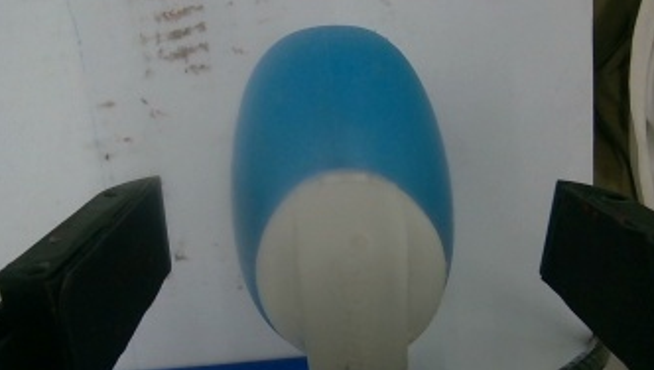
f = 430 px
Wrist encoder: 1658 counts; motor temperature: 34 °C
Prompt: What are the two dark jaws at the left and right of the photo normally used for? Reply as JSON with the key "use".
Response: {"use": "gripping and holding objects"}

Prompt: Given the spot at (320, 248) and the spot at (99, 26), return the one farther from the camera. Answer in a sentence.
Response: Looking at the spot at (320, 248) and the spot at (99, 26), the one further back is the spot at (99, 26).

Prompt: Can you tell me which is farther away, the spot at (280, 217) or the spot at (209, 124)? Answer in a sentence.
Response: Depth comparison of the spot at (280, 217) and the spot at (209, 124): the farther is the spot at (209, 124).

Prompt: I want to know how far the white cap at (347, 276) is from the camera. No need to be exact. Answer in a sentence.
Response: Looking through the camera, the white cap at (347, 276) is about 65 mm away.

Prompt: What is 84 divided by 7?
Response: 12

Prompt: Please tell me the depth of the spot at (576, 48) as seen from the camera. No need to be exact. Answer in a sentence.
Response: From the viewpoint of this photo, the spot at (576, 48) is 248 mm away.

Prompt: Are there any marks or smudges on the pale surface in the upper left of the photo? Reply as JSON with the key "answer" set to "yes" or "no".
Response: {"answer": "yes"}

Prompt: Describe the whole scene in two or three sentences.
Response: A smooth, rounded blue object with an off-white end piece lies on a pale surface, between two dark gripper jaws. The surface has some brownish marks on it, and a strip of blue shows at the bottom edge. Darker, brownish material is visible at the right side.

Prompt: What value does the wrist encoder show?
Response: 1658 counts

